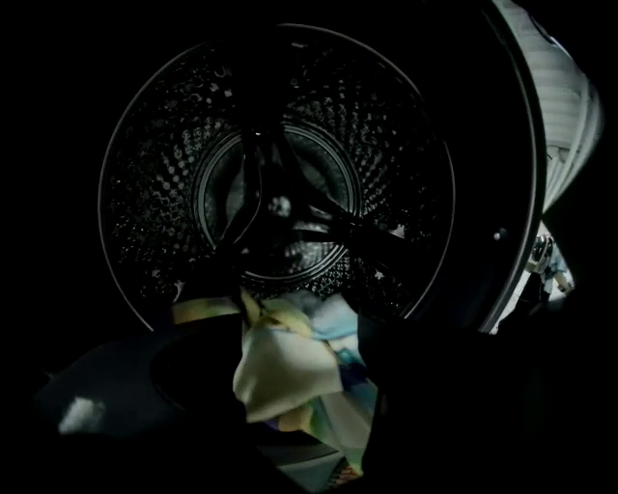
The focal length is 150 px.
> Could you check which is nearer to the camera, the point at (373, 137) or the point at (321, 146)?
The point at (373, 137).
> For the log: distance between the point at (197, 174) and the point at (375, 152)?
456 millimetres.
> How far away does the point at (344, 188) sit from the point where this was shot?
463 millimetres.
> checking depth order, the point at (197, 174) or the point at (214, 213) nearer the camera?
The point at (197, 174).
